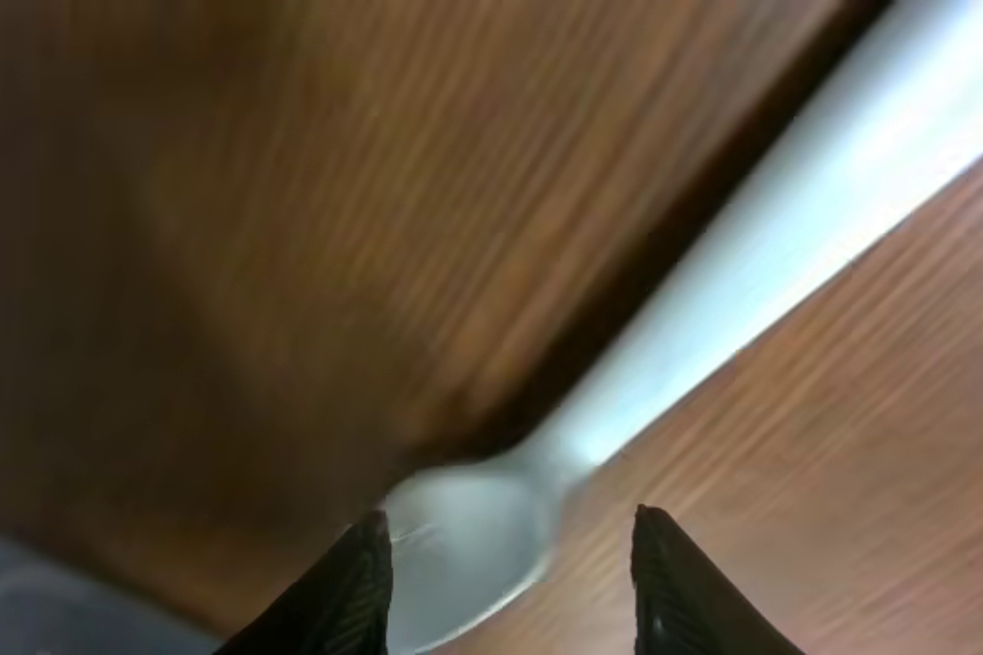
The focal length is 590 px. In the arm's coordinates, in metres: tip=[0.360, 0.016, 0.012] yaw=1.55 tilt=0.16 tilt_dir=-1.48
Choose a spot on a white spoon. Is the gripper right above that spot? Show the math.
White spoon: at (958, 66)
Going straight down, the gripper lands at: (513, 466)
Gap right in the picture ~ 0.055 m
Gap up in the picture ~ 0.070 m
Picture right, in the arm's axes = (cos(yaw), sin(yaw)) = (cos(1.55), sin(1.55)) = (0.021, 1.000)
Picture up, in the arm's axes = (-sin(yaw), cos(yaw)) = (-1.000, 0.021)
Move = gap right * picture right + gap up * picture up = 0.055 * (0.021, 1.000) + 0.070 * (-1.000, 0.021) = (-0.069, 0.056) m
New position = tip + move = (0.360, 0.016) + (-0.069, 0.056) = (0.291, 0.072) m
Distance to move = sqrt((-0.069)**2 + 0.056**2) = 0.089 m
Lined up (within 0.02 m)? 0.089 >= 0.02, so no
